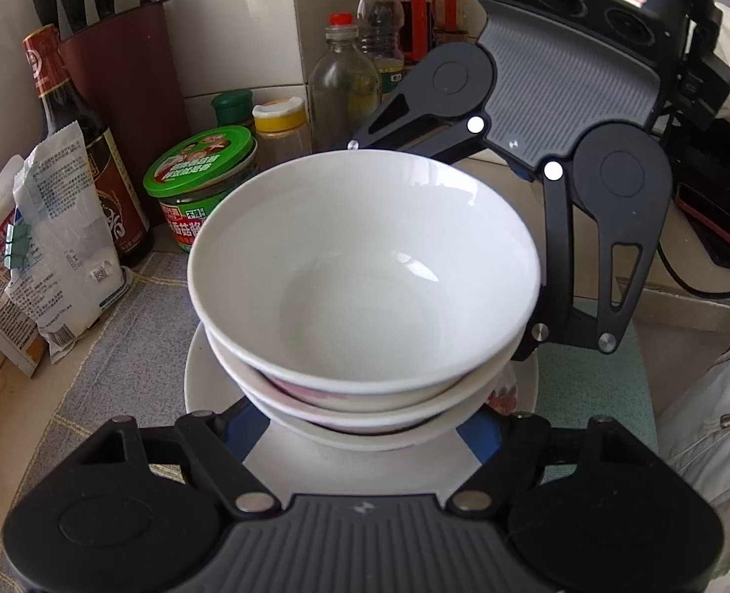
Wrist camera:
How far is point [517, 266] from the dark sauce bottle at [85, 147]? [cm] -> 30.8
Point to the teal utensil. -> no teal utensil in view
